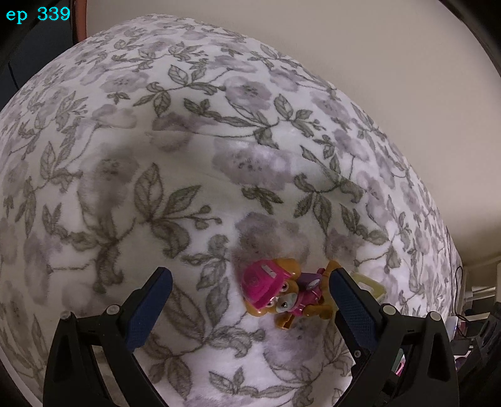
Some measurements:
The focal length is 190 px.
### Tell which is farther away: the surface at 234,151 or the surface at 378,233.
Between the surface at 234,151 and the surface at 378,233, the object deeper in the scene is the surface at 378,233.

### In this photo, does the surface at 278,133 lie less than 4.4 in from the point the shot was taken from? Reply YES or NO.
NO

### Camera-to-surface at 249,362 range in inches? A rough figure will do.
From the viewpoint of this photo, the surface at 249,362 is 5 in away.

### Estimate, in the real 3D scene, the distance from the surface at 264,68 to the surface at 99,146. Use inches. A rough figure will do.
The surface at 264,68 and the surface at 99,146 are 10 in apart.

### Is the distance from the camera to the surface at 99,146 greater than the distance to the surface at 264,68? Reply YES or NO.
NO

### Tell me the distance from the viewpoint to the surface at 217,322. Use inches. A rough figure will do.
The surface at 217,322 appears at a camera distance of 5 in.

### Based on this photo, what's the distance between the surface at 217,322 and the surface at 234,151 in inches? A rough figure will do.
The surface at 217,322 and the surface at 234,151 are 6 in apart.

